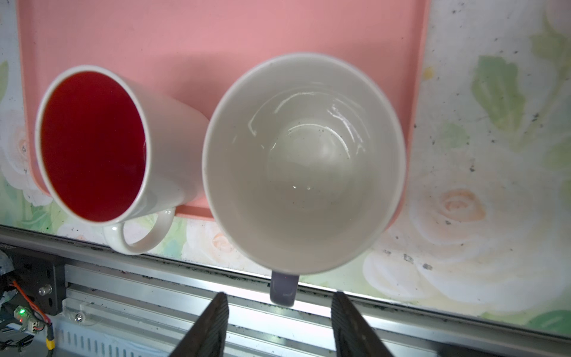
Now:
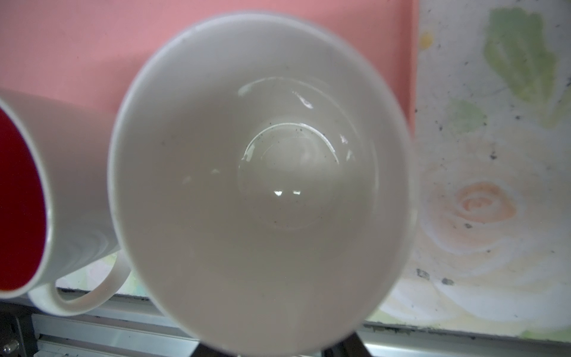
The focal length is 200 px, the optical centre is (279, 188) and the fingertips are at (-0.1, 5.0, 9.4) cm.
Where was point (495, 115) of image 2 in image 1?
[476, 137]
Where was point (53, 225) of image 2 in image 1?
[148, 172]
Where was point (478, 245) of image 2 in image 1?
[454, 239]
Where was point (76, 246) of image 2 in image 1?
[150, 197]
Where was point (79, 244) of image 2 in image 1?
[154, 194]
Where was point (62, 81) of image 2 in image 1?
[127, 66]
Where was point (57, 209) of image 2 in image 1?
[153, 162]
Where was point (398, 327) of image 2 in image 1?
[384, 306]
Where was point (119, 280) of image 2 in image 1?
[160, 235]
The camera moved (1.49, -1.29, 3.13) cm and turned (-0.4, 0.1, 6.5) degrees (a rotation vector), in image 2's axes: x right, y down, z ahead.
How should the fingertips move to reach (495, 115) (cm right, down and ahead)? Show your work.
Same point in image 1: (476, 137)
Lens distortion: small
Corrected for the turn = (476, 137) rotated by (0.4, -0.1, -6.5) degrees = (469, 114)
Disparity in x = 469 − 495 = -26 px
Pixels from centre = 469 − 279 = 190 px
Depth = (focal length × move right − pixels from centre × move ahead) / disparity = (200 × 1.49 − 190 × 3.13) / (-26) = (298 − 594.7) / (-26) = -296.7 / (-26) = 11.4 cm
Right of the camera ≈ 12.3 cm
Down from the camera ≈ -4.0 cm
From the fingertips = (right, down, depth) − fingertips = (12.3, -4.0, 11.4) − (-0.1, 5.0, 9.4) = (12.4, -9.0, 2.0) cm
Between the fingers? no
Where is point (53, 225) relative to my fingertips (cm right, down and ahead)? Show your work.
Same point in image 1: (148, 172)
Lens distortion: small
Corrected for the turn = (148, 172) rotated by (0.4, -0.1, -6.5) degrees = (146, 186)
Disparity in x = 146 − 53 = 93 px
Pixels from centre = 146 − 279 = -133 px
Depth = (focal length × move right − pixels from centre × move ahead) / disparity = (200 × 1.49 − (-133) × 3.13) / 93 = (298 − (-416.29)) / 93 = 714.29 / 93 = 7.7 cm
Right of the camera = (x − centre x) × depth / focal length = (53 − 279) × 7.7 / 200 = -8.7 cm
Down from the camera = (y − centre y) × depth / focal length = (225 − 188) × 7.7 / 200 = 1.4 cm
From the fingertips = (right, down, depth) − fingertips = (-8.7, 1.4, 7.7) − (-0.1, 5.0, 9.4) = (-8.6, -3.6, -1.7) cm
Between the fingers? no
